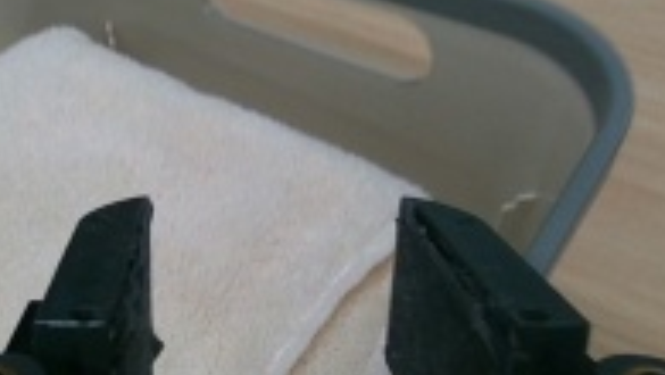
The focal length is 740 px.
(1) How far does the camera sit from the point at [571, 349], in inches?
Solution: 2.9 inches
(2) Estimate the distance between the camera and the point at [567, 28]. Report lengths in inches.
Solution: 7.2 inches
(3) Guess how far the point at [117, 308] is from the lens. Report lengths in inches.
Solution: 2.9 inches
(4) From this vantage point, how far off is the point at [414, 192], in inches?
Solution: 7.7 inches
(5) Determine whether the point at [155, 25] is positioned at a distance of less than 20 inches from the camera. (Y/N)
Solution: Y
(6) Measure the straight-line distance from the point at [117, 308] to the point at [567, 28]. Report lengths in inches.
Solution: 5.5 inches
